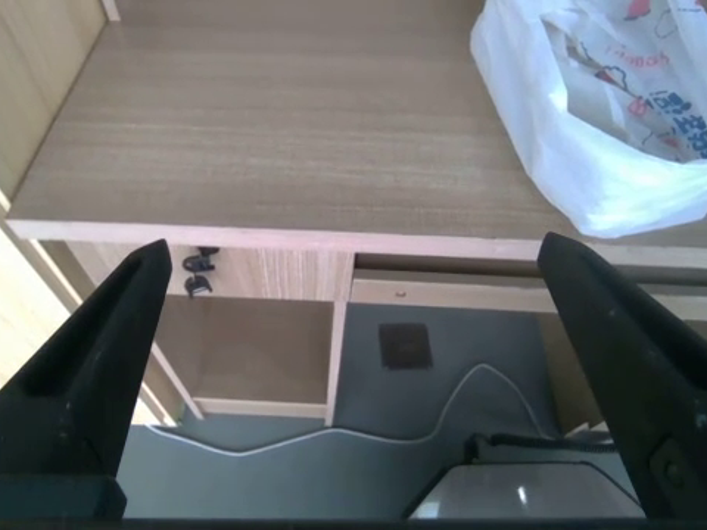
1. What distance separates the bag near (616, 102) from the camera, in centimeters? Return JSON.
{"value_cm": 50.6}
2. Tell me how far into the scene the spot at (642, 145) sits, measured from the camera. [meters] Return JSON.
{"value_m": 0.493}
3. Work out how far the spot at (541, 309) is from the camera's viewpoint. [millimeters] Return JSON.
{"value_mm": 543}
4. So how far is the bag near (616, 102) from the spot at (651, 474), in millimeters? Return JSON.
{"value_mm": 500}
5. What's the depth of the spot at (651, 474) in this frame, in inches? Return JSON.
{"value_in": 3.6}
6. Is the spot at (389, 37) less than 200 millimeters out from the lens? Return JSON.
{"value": false}
